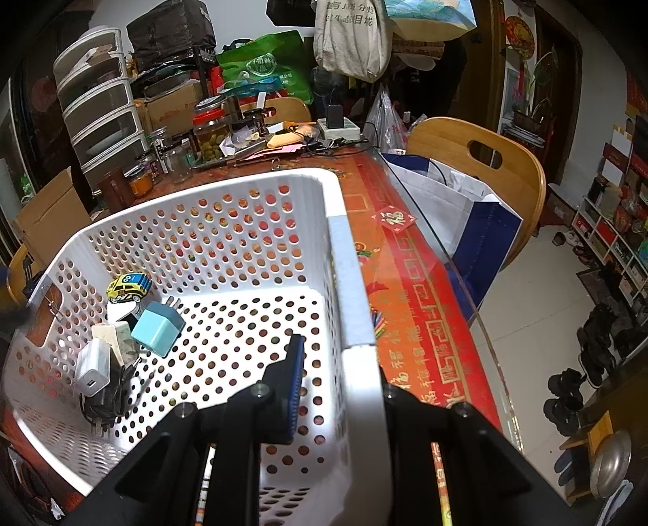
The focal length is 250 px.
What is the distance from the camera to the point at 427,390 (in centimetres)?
18.5

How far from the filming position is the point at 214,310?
22.9 cm

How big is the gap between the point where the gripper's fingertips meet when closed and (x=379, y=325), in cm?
11.9

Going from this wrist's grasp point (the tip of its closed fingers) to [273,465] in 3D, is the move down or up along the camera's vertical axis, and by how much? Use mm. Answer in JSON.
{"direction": "down", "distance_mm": 97}

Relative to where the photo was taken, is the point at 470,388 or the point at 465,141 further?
the point at 465,141

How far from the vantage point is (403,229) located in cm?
32.9

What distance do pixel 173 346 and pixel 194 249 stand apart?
95 mm

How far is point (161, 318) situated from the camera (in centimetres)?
19.2

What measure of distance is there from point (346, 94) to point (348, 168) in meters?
0.820

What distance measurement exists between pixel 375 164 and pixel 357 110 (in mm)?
556

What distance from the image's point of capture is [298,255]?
0.203m

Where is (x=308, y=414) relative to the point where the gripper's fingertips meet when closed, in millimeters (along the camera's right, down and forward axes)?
(-10, 64, 33)

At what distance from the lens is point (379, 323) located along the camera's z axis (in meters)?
0.236

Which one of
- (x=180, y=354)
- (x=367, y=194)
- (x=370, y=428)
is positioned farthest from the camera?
(x=367, y=194)

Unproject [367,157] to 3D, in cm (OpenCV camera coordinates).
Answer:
(10.6, -27.5, 51.5)

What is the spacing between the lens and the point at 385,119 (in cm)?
69.2

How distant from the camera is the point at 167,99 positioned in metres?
0.725

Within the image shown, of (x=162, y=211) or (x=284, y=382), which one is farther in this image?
(x=162, y=211)

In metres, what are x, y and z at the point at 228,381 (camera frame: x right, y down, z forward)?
(-0.077, 0.087, 0.186)

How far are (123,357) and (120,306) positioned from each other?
55 millimetres

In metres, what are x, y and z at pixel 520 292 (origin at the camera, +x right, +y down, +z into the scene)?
(1.189, 0.090, 1.122)

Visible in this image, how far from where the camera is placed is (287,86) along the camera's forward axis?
0.873m

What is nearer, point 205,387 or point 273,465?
point 273,465

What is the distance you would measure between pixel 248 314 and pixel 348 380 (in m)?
0.172

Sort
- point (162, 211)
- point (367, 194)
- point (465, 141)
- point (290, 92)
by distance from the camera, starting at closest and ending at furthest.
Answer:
point (162, 211), point (367, 194), point (465, 141), point (290, 92)

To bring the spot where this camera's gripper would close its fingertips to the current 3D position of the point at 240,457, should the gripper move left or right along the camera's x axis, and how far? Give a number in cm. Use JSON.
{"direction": "left", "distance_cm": 2.2}

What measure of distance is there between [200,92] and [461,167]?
112.0 cm
